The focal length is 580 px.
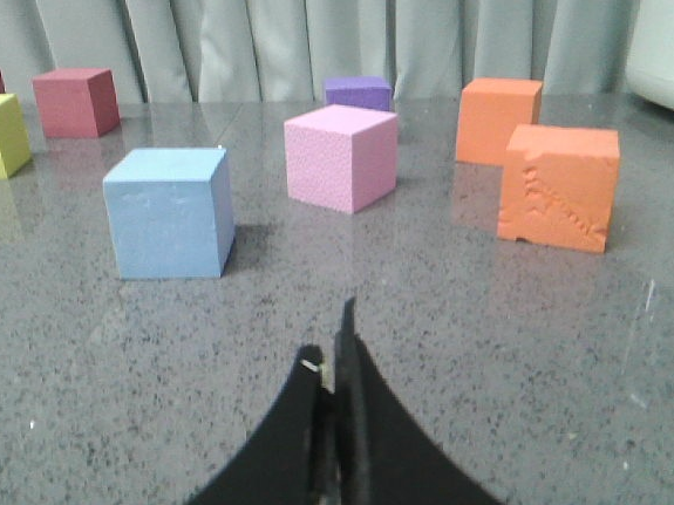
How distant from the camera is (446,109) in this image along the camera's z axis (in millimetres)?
687

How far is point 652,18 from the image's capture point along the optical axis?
601mm

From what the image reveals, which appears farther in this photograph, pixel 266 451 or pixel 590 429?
pixel 590 429

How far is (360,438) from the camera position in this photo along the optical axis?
0.264ft

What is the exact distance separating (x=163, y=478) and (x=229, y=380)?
0.180 feet

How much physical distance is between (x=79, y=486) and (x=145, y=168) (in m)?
0.181

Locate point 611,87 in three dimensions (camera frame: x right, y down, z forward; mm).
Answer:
(347, -210, 739)

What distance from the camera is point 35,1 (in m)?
0.694

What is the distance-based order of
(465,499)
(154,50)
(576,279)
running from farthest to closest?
1. (154,50)
2. (576,279)
3. (465,499)

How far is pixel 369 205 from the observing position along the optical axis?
43.1 cm

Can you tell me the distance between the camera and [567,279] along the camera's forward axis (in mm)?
330

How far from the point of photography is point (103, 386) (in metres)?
0.255

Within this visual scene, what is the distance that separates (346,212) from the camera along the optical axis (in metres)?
0.419

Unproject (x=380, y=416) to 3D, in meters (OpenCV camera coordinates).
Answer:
(0.006, 0.024, 0.086)

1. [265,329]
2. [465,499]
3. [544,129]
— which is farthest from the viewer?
[544,129]

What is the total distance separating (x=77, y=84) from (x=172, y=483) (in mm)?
484

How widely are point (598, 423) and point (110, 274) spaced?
267 mm

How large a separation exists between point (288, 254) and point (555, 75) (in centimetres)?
52.3

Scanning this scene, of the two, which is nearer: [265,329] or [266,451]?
[266,451]

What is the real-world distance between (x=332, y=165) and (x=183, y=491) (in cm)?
25.5

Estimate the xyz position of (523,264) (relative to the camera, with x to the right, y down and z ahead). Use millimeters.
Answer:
(110, 7, 347)

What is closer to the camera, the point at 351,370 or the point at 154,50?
the point at 351,370

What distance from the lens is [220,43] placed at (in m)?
0.707
